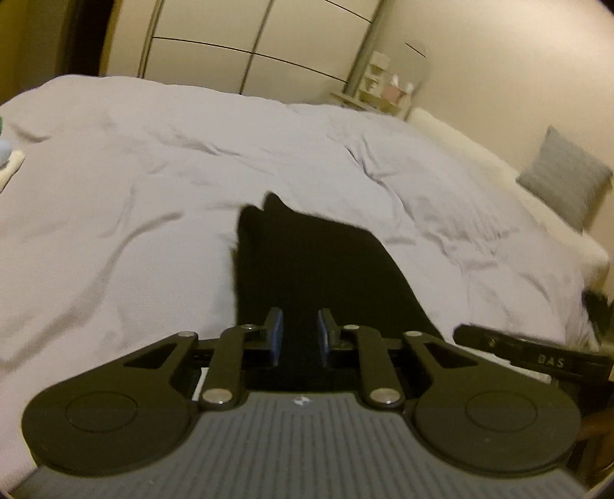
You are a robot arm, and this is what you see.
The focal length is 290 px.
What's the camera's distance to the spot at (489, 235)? 759 millimeters
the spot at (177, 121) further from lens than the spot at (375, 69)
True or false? false
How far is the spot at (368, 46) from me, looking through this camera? 2083 millimeters
